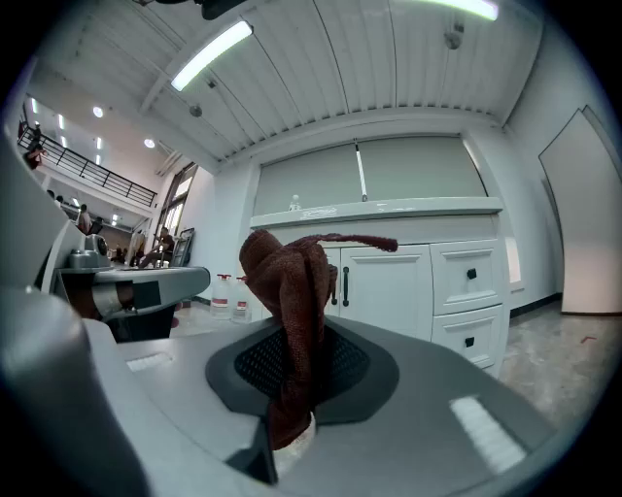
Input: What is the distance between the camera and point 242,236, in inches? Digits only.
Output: 84
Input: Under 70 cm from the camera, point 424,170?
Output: no
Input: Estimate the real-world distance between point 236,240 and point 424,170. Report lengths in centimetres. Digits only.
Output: 283
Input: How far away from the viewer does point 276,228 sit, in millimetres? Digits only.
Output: 601
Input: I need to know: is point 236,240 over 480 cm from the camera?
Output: no
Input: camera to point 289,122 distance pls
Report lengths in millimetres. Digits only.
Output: 2000
